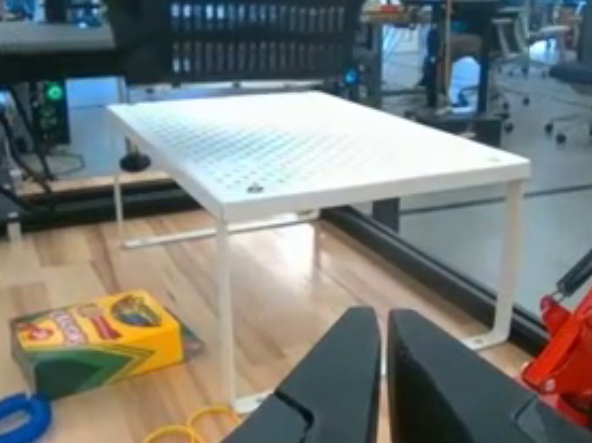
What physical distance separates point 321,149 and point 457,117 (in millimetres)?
3706

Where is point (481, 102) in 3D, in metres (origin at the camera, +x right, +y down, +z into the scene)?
(1.120, -0.721, 4.163)

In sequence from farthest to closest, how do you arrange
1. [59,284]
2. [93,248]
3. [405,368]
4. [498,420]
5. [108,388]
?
1. [93,248]
2. [59,284]
3. [108,388]
4. [405,368]
5. [498,420]

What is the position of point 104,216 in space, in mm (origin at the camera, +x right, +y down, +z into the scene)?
(-204, -6, 758)

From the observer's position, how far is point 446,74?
401.1 centimetres

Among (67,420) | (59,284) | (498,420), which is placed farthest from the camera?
(59,284)

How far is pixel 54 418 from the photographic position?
1.389 ft

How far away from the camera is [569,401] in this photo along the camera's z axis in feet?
1.176

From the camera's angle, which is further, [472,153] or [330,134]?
[330,134]

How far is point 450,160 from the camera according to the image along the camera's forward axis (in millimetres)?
461

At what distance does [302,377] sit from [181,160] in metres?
0.392

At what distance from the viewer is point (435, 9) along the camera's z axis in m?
3.809

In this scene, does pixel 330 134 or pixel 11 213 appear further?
pixel 11 213

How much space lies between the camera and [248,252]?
0.673 m

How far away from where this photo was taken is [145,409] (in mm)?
432

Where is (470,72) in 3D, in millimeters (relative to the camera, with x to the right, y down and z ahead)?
(1104, -944, 4356)

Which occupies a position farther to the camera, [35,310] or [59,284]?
[59,284]

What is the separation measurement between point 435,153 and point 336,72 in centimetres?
9.3

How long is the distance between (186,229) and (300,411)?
67.9cm

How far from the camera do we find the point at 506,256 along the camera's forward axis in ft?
1.607

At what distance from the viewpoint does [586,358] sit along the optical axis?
34.5cm

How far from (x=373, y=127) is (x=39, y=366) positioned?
0.304 m

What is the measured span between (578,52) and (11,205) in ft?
13.507
